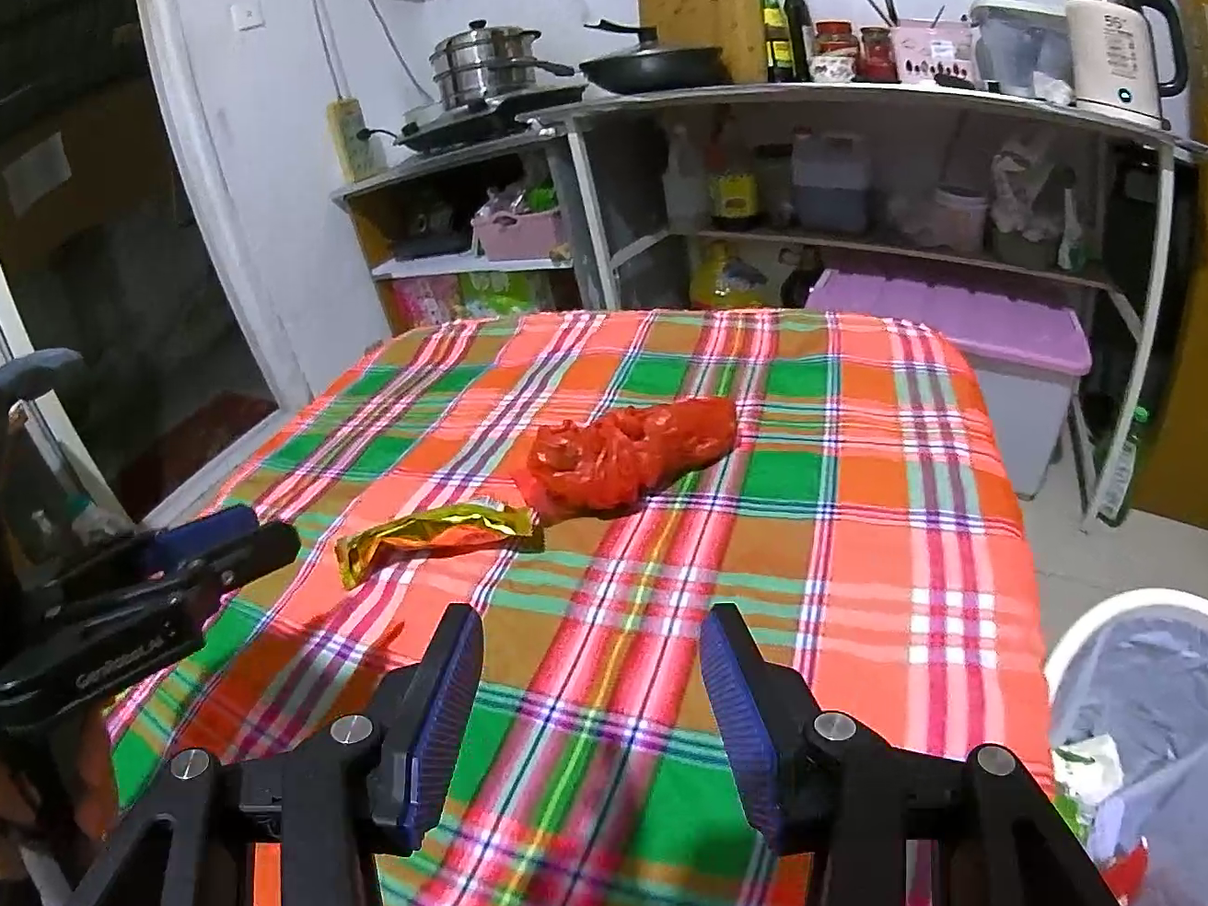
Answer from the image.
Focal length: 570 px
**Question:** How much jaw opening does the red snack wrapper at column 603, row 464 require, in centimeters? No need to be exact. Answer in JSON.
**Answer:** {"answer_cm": 5}

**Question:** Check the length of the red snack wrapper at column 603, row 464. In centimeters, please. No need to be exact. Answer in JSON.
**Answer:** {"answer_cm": 13}

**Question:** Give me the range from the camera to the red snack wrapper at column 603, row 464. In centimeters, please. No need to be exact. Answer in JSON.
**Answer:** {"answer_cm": 30}

